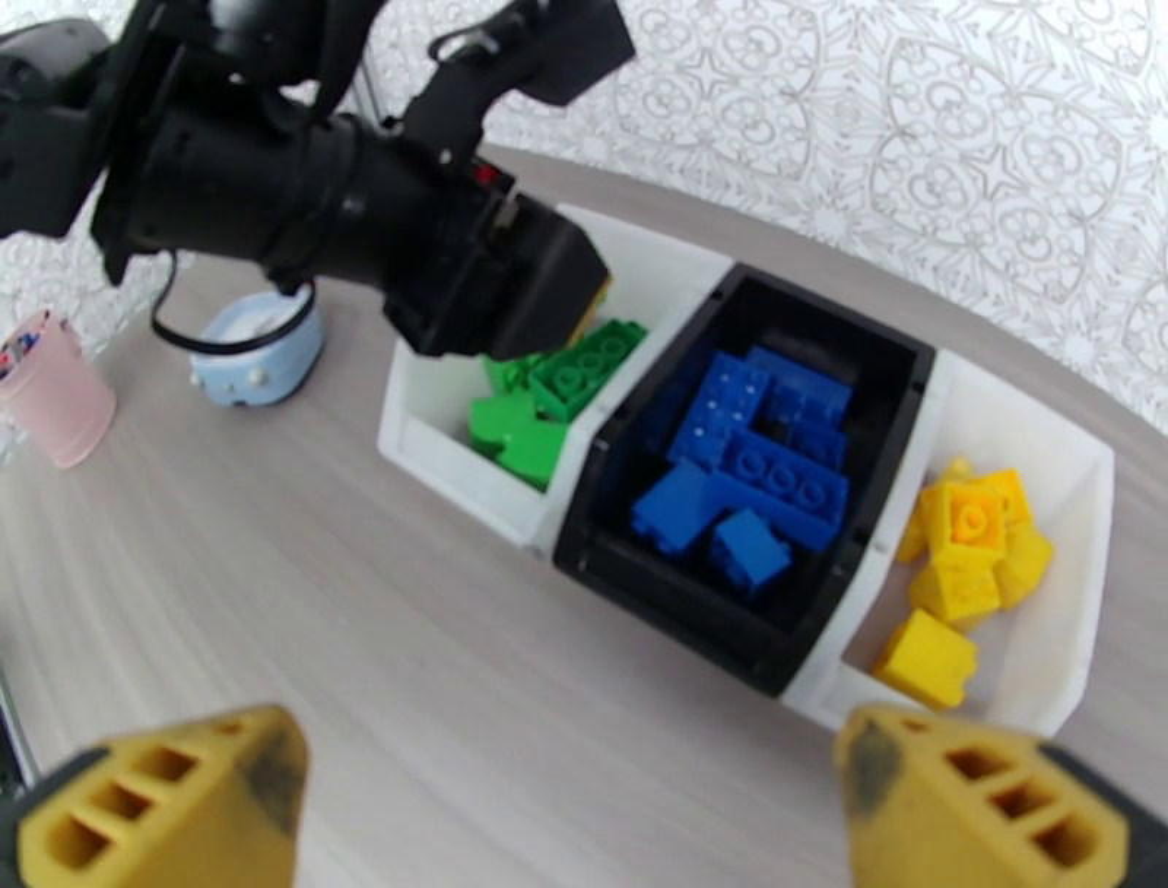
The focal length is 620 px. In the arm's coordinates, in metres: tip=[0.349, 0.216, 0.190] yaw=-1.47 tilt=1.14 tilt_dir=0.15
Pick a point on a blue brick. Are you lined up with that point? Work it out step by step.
Blue brick: at (732, 393)
Going straight down, the gripper lands at: (632, 810)
Error right in the image ≈ 0.062 m
Error up in the image ≈ 0.195 m
Image right, in the arm's axes = (cos(yaw), sin(yaw)) = (cos(-1.47), sin(-1.47)) = (0.101, -0.995)
Image up, in the arm's axes = (-sin(yaw), cos(yaw)) = (0.995, 0.101)
Move = error right × image right + error up × image up = 0.062 × (0.101, -0.995) + 0.195 × (0.995, 0.101) = (0.200, -0.042) m
Target = tip + move = (0.349, 0.216) + (0.200, -0.042) = (0.549, 0.174) m
Distance to move = √(0.200² + (-0.042)²) = 0.204 m
Lined up (within 0.02 m)? 0.204 ≥ 0.02, so no
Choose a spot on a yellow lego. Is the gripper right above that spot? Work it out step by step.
Yellow lego: at (926, 660)
Going straight down, the gripper lands at: (632, 810)
Error right in the image ≈ 0.134 m
Error up in the image ≈ 0.046 m
Image right, in the arm's axes = (cos(yaw), sin(yaw)) = (cos(-1.47), sin(-1.47)) = (0.101, -0.995)
Image up, in the arm's axes = (-sin(yaw), cos(yaw)) = (0.995, 0.101)
Move = error right × image right + error up × image up = 0.134 × (0.101, -0.995) + 0.046 × (0.995, 0.101) = (0.059, -0.129) m
Target = tip + move = (0.349, 0.216) + (0.059, -0.129) = (0.408, 0.087) m
Distance to move = √(0.059² + (-0.129)²) = 0.142 m
Lined up (within 0.02 m)? 0.142 ≥ 0.02, so no
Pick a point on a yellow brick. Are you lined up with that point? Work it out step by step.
Yellow brick: at (1019, 574)
Going straight down, the gripper lands at: (632, 810)
Error right in the image ≈ 0.202 m
Error up in the image ≈ 0.077 m
Image right, in the arm's axes = (cos(yaw), sin(yaw)) = (cos(-1.47), sin(-1.47)) = (0.101, -0.995)
Image up, in the arm's axes = (-sin(yaw), cos(yaw)) = (0.995, 0.101)
Move = error right × image right + error up × image up = 0.202 × (0.101, -0.995) + 0.077 × (0.995, 0.101) = (0.097, -0.193) m
Target = tip + move = (0.349, 0.216) + (0.097, -0.193) = (0.446, 0.023) m
Distance to move = √(0.097² + (-0.193)²) = 0.216 m
Lined up (within 0.02 m)? 0.216 ≥ 0.02, so no
